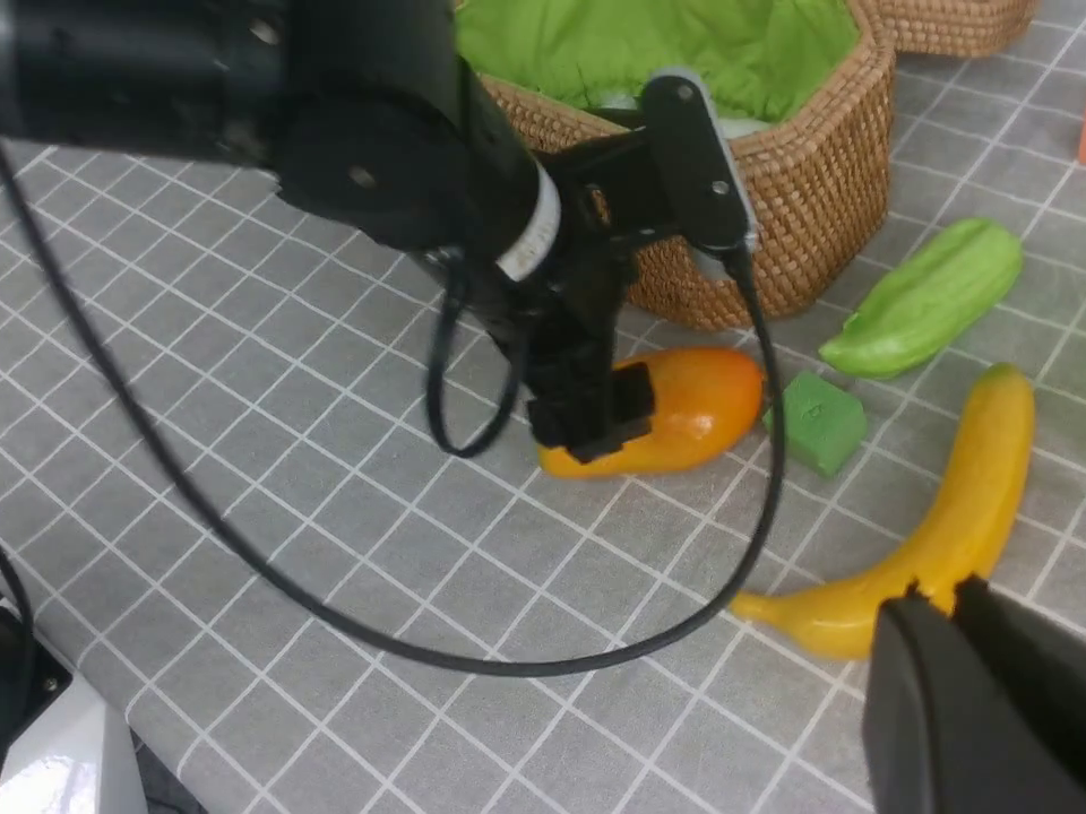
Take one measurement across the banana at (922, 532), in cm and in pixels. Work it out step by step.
True size ~ 15.2 cm
Endpoints: (797, 645), (1034, 432)
Size in pixels = sqrt((1034 - 797)**2 + (645 - 432)**2) = 319 px
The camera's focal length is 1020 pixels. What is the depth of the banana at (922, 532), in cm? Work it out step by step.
Depth = focal length * true size / size in pixels = 1020 * 15.2 / 319 = 48.6 cm
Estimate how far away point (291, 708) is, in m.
0.527
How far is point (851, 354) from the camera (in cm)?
52.9
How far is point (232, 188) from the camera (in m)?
0.808
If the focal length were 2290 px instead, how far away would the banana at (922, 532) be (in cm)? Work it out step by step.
Depth = focal length * true size / size in pixels = 2290 * 15.2 / 319 = 109.1 cm
